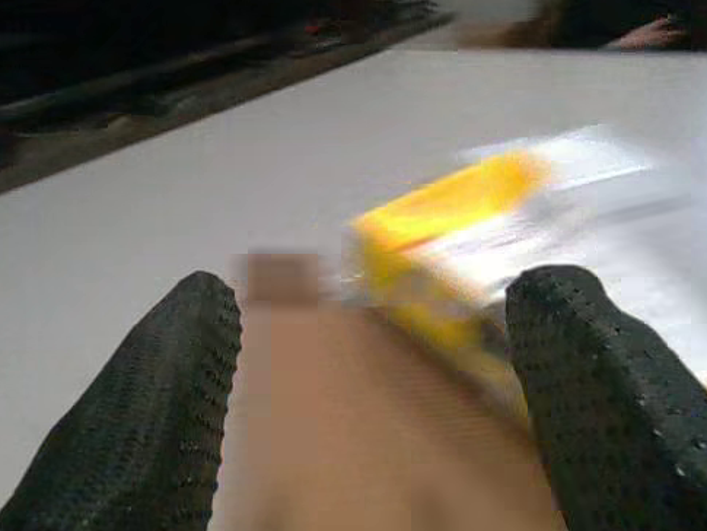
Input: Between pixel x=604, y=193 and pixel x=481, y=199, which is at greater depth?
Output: Pixel x=604, y=193
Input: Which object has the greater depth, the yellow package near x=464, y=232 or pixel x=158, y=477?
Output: The yellow package near x=464, y=232
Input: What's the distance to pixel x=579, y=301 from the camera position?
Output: Approximately 8.5 cm
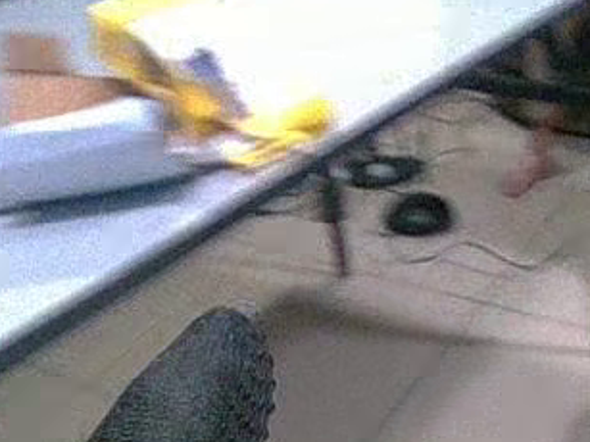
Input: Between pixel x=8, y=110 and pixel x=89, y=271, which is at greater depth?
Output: Pixel x=8, y=110
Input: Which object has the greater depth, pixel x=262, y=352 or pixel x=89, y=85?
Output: Pixel x=89, y=85
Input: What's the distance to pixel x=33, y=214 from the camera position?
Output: Approximately 45.0 cm
